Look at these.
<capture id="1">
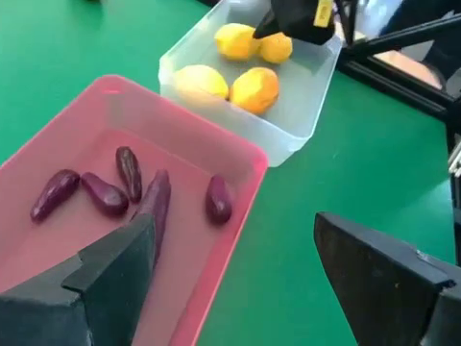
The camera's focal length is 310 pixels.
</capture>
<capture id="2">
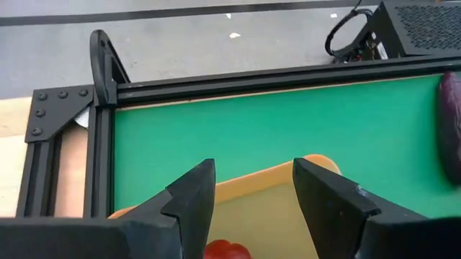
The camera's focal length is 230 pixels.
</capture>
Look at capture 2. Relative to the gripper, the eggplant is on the right.
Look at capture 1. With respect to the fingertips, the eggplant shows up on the left side of the frame.
